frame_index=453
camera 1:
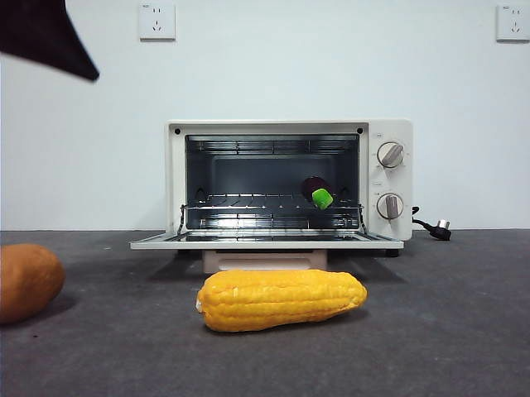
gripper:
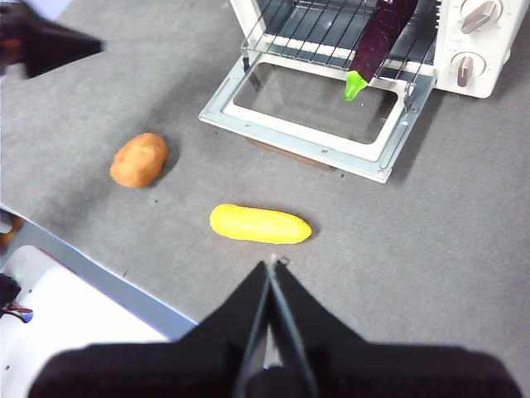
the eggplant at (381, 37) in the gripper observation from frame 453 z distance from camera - 0.439 m.
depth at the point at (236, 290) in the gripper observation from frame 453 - 0.105 m.
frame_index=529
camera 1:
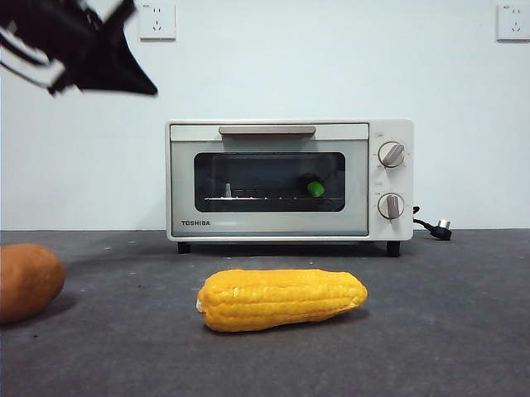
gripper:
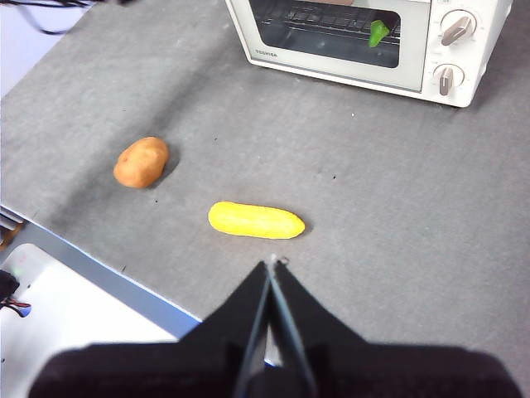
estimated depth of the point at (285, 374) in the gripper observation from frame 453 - 0.081 m.
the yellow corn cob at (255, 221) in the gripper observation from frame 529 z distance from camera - 0.488 m.
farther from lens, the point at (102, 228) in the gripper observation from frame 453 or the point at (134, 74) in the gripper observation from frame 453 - The point at (134, 74) in the gripper observation from frame 453.
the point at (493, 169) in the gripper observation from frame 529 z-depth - 0.485 m.
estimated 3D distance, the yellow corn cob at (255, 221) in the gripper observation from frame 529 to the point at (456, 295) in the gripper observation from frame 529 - 0.252 m.
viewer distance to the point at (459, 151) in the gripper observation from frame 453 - 0.473 m.
